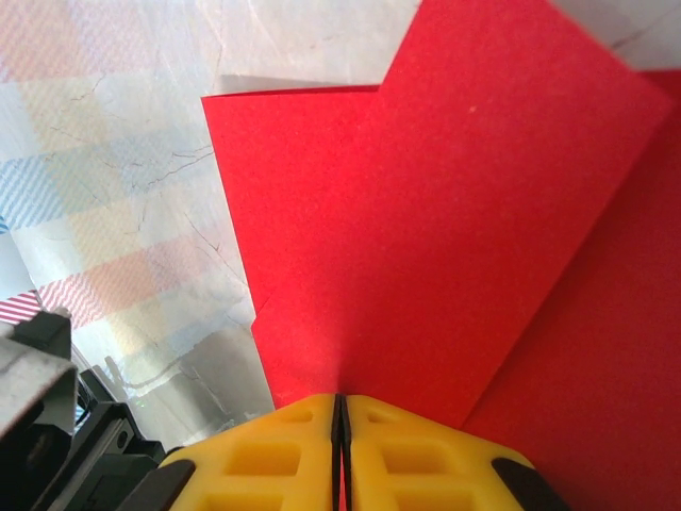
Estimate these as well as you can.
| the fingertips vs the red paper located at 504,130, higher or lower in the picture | Lower. |
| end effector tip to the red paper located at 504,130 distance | 2.8 inches. |
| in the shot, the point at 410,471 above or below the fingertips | Below. |
